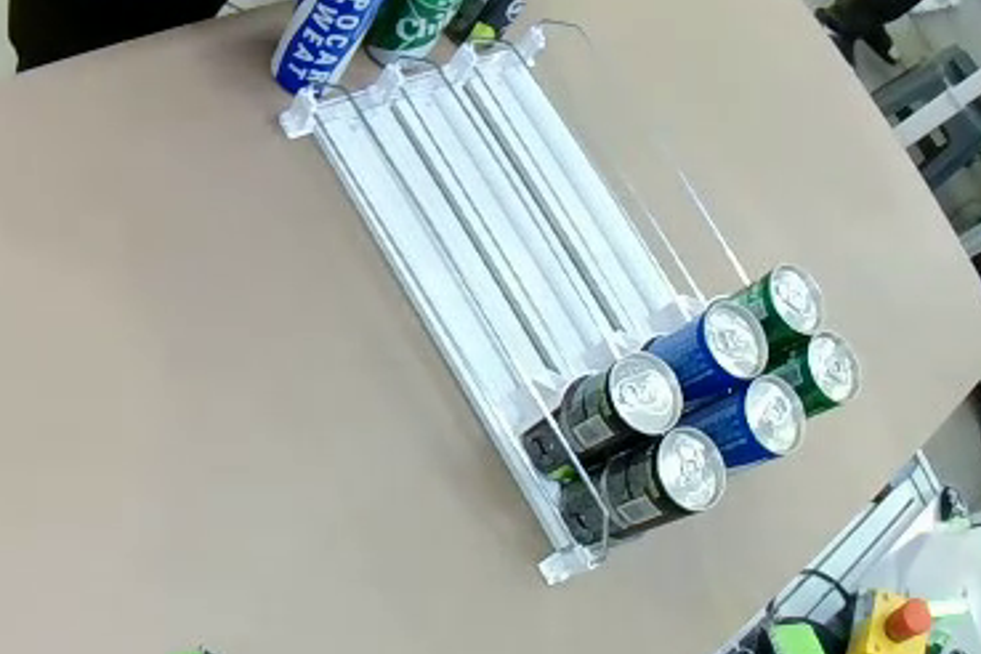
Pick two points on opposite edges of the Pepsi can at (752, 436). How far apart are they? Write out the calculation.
Actual span: about 4.6 cm
Opposite edges: (733, 395), (764, 460)
Span in pixels = sqrt((764 - 733)^2 + (460 - 395)^2) = 72 px
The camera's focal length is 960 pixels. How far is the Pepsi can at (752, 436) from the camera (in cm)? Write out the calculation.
Depth = focal length * actual span / span in pixels = 960 * 4.6 / 72 = 61.3 cm
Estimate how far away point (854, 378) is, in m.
0.620
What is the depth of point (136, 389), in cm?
56.7
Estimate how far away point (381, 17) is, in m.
0.691
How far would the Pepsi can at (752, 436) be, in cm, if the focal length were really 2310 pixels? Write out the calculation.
Depth = focal length * actual span / span in pixels = 2310 * 4.6 / 72 = 147.6 cm
